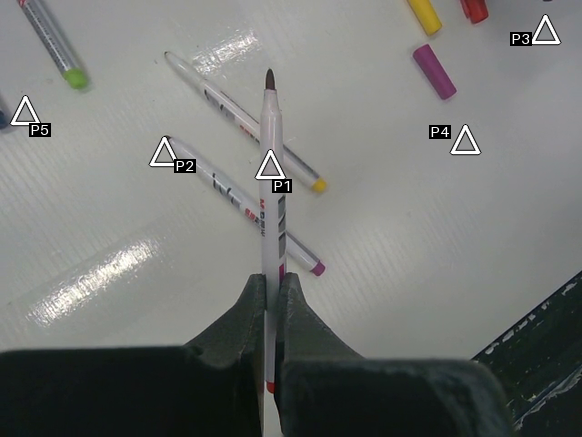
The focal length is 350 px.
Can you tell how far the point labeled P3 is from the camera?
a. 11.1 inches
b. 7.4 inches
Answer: a.
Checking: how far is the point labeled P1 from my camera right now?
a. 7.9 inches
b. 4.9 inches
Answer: b.
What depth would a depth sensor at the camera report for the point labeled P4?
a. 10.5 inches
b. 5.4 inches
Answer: a.
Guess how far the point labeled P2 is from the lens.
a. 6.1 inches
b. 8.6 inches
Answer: b.
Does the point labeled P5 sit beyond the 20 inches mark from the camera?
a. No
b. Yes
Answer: a.
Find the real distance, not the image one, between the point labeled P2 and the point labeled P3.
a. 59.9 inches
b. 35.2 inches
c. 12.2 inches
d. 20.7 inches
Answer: c.
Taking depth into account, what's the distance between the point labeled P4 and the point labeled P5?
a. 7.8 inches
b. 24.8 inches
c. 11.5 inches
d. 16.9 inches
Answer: c.
